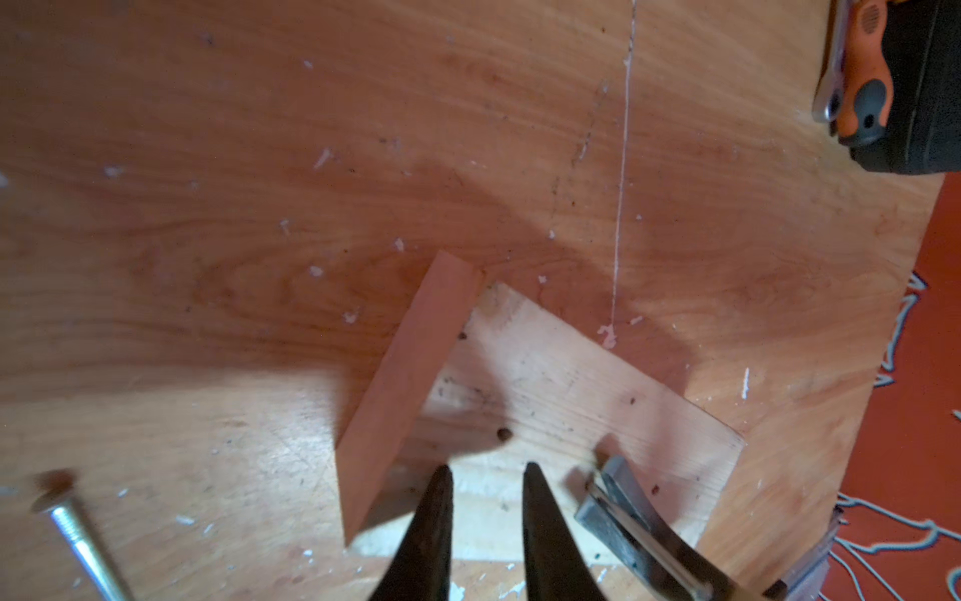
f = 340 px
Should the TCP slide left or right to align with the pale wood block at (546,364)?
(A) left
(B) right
(B) right
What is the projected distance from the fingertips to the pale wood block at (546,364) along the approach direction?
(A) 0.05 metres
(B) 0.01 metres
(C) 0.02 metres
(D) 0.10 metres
(C) 0.02 metres
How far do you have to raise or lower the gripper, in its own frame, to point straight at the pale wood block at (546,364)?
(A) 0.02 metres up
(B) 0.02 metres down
(A) 0.02 metres up
